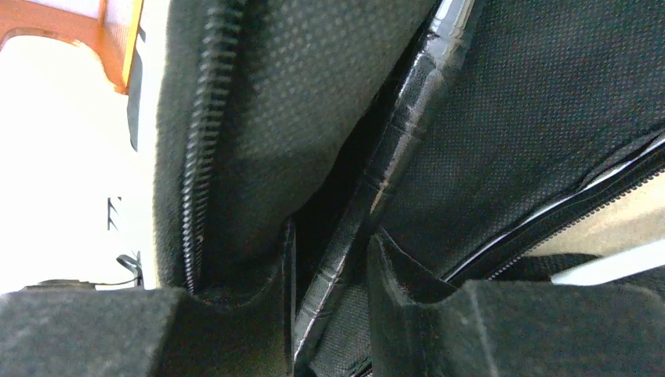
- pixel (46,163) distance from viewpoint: 52.9 cm
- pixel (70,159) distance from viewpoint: 54.9 cm
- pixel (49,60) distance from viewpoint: 49.1 cm
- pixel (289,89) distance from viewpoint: 8.4 cm
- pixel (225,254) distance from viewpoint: 10.5 cm
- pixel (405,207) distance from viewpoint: 13.8 cm
